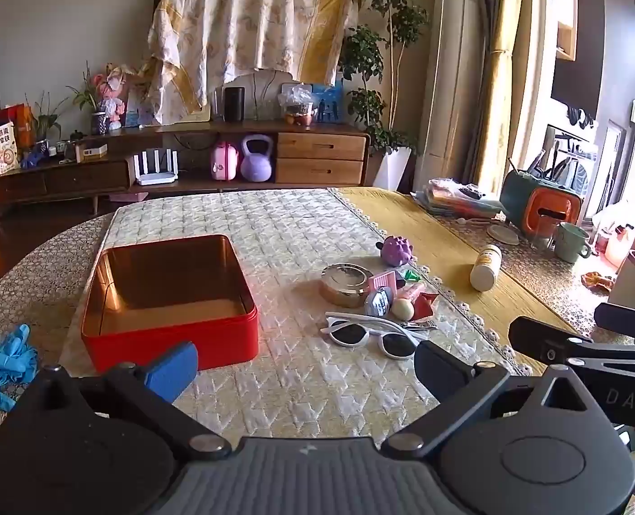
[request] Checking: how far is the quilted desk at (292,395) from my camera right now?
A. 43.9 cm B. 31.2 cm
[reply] B
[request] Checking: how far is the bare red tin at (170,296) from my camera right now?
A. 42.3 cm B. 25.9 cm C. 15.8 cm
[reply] A
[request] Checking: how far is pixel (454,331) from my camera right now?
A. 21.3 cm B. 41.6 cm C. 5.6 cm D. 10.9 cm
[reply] B
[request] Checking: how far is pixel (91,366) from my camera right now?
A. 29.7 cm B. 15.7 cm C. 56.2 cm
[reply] A
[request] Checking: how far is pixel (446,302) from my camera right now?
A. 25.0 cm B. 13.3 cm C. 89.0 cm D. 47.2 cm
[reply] D
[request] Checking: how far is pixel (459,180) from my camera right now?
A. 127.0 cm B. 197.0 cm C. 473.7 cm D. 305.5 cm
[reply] B
